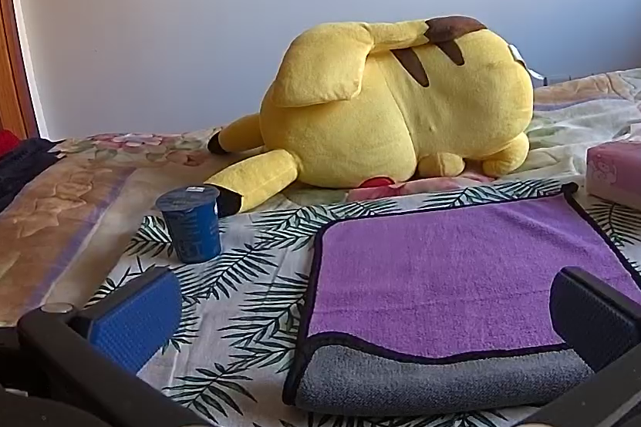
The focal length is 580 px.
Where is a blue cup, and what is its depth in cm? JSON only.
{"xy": [190, 209], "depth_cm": 54.9}
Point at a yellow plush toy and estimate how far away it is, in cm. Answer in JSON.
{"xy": [362, 101], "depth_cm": 74.8}
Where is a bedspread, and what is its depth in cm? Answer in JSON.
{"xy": [83, 223], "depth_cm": 66.9}
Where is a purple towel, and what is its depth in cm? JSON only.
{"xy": [409, 292], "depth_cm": 47.4}
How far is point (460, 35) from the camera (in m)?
0.790
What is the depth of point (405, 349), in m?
0.401
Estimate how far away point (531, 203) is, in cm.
61.8
